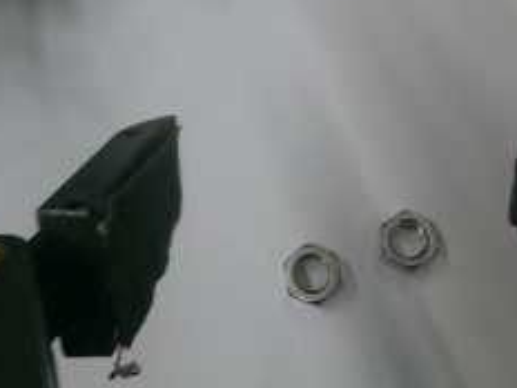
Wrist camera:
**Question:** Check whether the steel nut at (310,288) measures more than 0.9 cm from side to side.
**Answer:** yes

